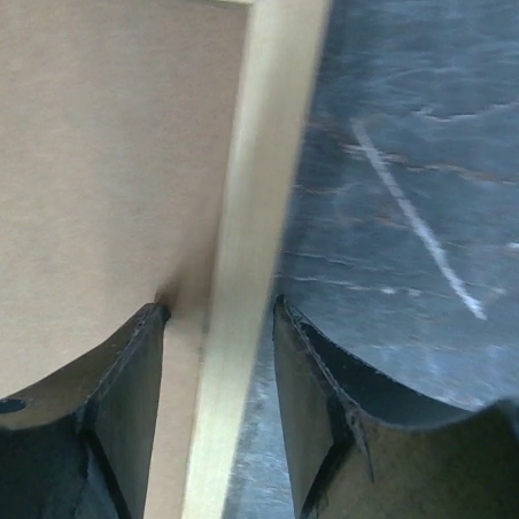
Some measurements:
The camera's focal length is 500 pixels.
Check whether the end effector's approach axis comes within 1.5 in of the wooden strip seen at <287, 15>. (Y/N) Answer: N
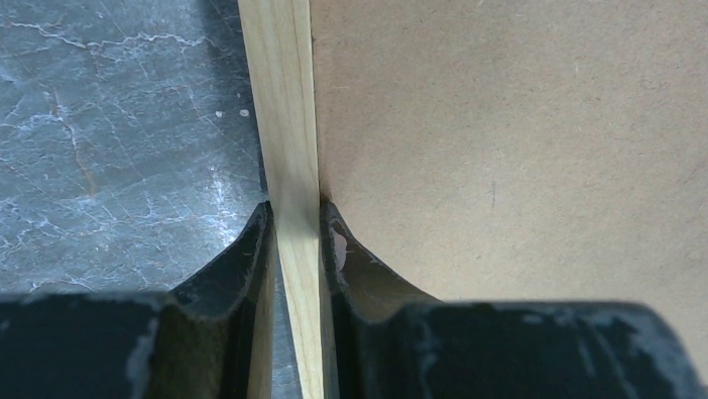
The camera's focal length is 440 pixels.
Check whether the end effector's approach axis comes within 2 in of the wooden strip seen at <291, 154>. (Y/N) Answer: Y
